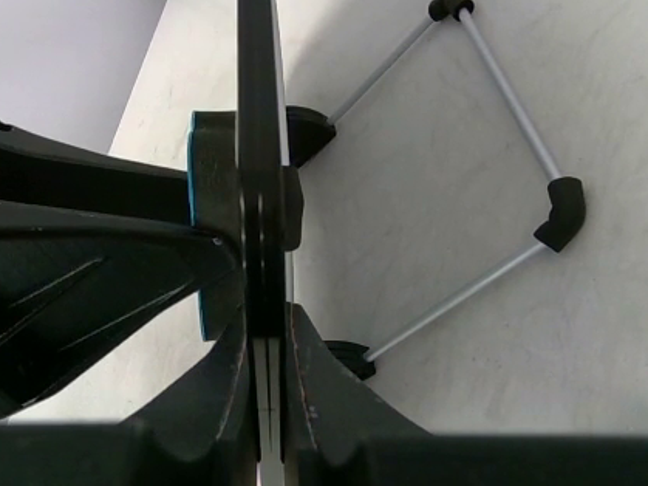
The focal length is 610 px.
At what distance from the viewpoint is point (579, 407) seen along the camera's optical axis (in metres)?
0.195

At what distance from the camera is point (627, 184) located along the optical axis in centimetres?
21.0

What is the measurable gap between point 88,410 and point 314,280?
307 millimetres

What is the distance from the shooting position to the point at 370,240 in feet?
0.988

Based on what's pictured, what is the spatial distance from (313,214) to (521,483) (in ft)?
1.038

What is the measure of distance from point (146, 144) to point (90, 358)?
0.504 m

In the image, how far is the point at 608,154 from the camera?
0.220 metres

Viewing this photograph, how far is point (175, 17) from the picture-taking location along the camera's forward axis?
0.728 m

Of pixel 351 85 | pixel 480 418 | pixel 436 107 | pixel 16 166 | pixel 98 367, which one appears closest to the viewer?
pixel 16 166

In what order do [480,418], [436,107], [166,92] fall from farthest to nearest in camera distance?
[166,92], [436,107], [480,418]

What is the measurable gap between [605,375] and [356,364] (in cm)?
10.5

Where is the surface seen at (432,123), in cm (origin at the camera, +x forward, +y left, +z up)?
(29.7, -5.2, 5.8)

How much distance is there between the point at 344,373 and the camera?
0.323 ft

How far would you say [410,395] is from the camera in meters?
0.248

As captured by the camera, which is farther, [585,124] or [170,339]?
[170,339]

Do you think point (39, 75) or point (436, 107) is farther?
point (39, 75)

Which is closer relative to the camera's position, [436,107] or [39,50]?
[436,107]

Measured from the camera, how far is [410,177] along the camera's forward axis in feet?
0.968

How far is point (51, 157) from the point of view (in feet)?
0.615

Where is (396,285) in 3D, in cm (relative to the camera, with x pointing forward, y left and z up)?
(27.6, -3.2, -1.9)

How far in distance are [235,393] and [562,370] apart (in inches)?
5.84

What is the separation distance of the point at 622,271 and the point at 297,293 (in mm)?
171

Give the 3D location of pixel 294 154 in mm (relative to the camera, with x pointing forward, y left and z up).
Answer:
(365, 18, 54)
